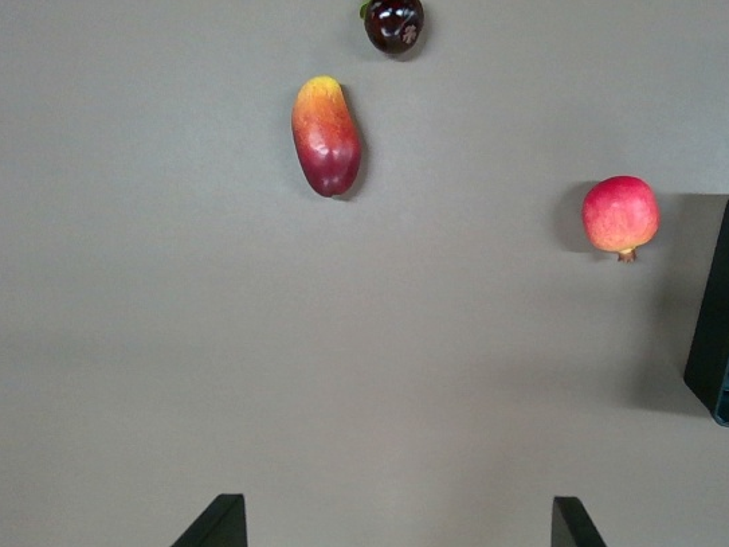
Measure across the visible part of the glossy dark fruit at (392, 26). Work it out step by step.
Physical size ≈ 5.6 cm
Endpoints: (365, 26), (422, 26)
Apparent size = 422 - 365 = 57 px
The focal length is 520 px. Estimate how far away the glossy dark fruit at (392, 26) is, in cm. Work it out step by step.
Distance = focal length · physical size / apparent size = 520 · 5.6 / 57 = 51.1 cm
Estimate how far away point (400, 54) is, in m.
0.559
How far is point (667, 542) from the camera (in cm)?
66.2
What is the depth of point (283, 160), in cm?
59.3
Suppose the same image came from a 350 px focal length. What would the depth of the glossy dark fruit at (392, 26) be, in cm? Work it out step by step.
Distance = focal length · physical size / apparent size = 350 · 5.6 / 57 = 34.4 cm
